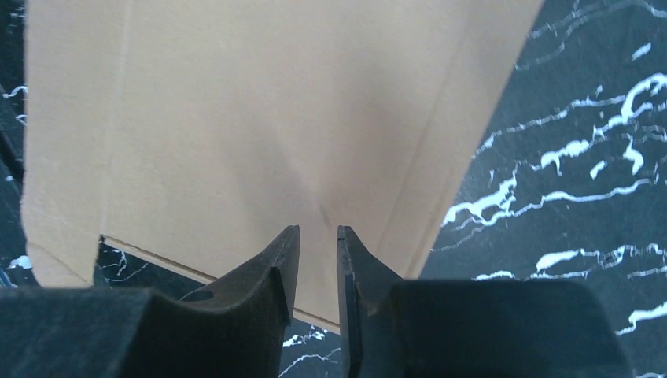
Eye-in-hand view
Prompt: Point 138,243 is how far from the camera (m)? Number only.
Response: 0.206

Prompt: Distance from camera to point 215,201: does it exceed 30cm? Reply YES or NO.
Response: NO

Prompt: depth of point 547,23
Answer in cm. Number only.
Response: 19.6

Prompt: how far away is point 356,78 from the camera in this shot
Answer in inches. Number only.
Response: 7.0

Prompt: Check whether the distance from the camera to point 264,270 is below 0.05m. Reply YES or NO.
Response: NO

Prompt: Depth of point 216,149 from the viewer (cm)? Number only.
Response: 19.1

